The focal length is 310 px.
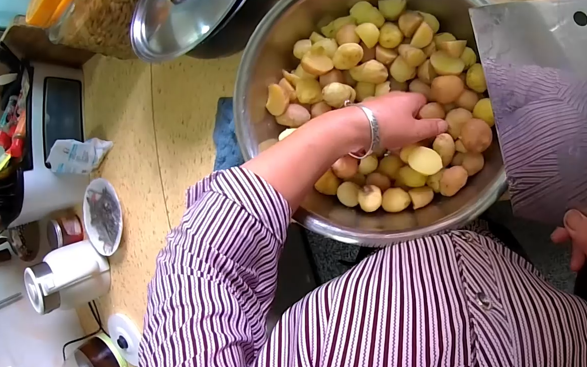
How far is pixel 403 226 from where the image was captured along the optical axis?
359 millimetres

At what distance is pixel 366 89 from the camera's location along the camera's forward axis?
397 millimetres

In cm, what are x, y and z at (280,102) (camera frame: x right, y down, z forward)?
(-1.9, -10.2, 38.4)

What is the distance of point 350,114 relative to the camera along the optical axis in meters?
0.297

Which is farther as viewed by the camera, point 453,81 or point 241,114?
point 241,114

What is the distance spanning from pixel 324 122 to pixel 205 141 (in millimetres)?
297

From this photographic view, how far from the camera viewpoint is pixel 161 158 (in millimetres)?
568

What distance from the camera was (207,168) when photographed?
1.731 ft

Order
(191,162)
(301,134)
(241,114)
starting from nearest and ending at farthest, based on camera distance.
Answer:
(301,134)
(241,114)
(191,162)

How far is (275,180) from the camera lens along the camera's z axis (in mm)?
272

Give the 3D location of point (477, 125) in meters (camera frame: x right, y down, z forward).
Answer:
(0.200, -0.072, 0.300)

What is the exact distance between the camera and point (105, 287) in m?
0.665

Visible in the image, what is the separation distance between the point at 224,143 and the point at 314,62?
0.207 meters

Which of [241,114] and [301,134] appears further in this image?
[241,114]

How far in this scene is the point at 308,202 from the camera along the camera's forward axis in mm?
388

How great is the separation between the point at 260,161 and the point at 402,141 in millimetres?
151

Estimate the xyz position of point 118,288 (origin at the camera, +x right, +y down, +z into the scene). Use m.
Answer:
(-0.451, 0.233, 0.653)

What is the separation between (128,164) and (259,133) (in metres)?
0.385

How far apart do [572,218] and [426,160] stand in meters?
0.176

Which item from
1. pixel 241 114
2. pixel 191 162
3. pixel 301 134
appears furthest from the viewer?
pixel 191 162

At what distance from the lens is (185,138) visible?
0.544 metres

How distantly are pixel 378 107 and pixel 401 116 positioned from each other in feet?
0.085
